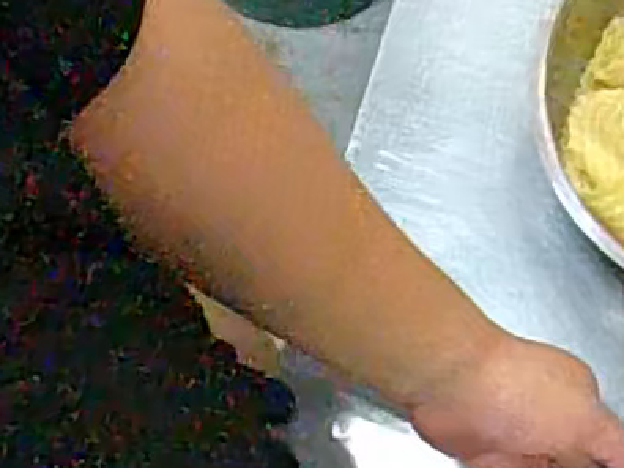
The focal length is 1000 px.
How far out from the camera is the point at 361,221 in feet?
1.399

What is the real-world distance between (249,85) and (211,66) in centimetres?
1.8

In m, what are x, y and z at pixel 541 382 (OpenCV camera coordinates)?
(0.109, 0.071, 0.464)

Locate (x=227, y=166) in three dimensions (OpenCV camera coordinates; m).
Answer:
(-0.032, -0.027, 0.404)

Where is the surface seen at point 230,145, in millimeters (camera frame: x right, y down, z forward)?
(-31, -35, 402)

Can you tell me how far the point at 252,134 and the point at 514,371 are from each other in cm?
16.7

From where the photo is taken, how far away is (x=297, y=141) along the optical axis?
0.411 meters

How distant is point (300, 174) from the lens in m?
0.415

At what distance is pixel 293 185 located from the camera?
0.415 metres

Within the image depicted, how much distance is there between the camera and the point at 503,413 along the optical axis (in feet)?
1.535

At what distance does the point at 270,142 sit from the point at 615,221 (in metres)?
0.238

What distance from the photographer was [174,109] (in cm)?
38.7

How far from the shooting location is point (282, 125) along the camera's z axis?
40.7 cm

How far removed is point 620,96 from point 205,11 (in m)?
0.341

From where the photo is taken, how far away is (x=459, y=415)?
0.471m

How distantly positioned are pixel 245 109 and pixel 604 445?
24.4 centimetres

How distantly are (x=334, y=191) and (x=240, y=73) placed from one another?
6.3cm

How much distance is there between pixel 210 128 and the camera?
0.396 meters
